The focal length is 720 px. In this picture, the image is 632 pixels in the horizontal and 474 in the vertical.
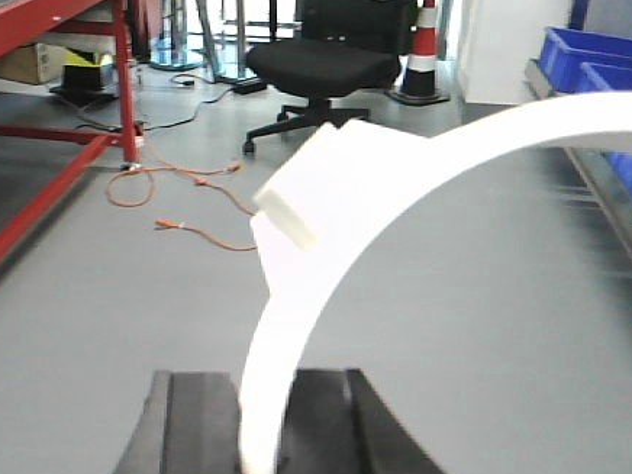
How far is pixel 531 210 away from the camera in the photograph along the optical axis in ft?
8.37

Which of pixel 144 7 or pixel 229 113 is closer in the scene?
pixel 144 7

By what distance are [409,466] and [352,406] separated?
0.01 metres

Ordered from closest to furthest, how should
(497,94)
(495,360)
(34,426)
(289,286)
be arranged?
(289,286) < (34,426) < (495,360) < (497,94)

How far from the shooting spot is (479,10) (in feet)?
9.82

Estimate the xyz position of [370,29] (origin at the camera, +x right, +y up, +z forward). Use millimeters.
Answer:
(216, 823, 2858)

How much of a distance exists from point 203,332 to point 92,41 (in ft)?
4.13

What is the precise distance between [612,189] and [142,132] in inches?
75.46

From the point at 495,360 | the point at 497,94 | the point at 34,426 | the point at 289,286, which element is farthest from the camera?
the point at 497,94

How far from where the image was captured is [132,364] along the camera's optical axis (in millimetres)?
1733

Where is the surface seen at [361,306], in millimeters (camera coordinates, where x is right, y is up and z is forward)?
(127, -193, 1999)

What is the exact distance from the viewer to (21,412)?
61.92 inches

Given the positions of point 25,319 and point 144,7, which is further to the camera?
point 144,7

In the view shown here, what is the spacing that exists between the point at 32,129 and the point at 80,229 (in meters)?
0.61

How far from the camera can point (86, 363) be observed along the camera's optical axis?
5.673 ft

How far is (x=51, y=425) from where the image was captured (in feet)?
5.07

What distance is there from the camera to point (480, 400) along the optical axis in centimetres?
169.7

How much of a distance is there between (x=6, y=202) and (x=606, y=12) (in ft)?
7.78

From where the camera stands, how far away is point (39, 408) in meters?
1.59

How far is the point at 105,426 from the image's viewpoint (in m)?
1.55

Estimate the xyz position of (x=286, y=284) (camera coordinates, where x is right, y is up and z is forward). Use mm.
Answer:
(-4, -7, 99)

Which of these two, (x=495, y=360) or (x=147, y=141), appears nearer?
(x=495, y=360)

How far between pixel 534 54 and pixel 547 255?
3.575 feet
